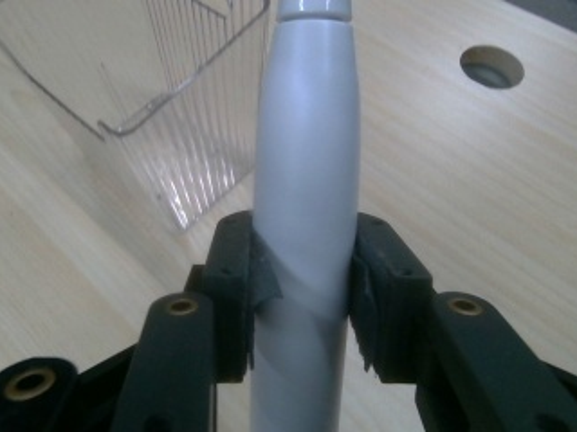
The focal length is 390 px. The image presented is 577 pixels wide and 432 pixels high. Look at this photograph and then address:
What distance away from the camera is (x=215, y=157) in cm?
21.3

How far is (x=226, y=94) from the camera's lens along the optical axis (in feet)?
0.59

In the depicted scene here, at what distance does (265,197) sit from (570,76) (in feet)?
1.14

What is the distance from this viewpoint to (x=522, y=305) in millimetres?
237

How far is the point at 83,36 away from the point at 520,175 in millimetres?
294

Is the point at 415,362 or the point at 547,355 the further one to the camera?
the point at 547,355

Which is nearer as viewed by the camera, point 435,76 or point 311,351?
point 311,351

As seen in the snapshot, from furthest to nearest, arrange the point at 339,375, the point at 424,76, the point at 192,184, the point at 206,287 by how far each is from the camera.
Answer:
the point at 424,76 > the point at 192,184 > the point at 339,375 > the point at 206,287

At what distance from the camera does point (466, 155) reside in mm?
285

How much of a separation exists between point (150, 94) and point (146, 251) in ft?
0.40

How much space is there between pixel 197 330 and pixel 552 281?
9.95 inches

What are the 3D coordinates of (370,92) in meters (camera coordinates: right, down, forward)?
(0.063, -0.095, 0.307)

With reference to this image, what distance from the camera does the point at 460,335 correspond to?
0.208 feet

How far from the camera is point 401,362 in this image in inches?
3.09

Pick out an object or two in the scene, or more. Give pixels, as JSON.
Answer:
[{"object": "clear plastic container", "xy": [159, 116]}]

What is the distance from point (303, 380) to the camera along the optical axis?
0.09 metres

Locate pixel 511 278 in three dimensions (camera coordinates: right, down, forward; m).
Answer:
(0.134, 0.038, 0.245)

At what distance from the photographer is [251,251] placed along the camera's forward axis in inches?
3.51
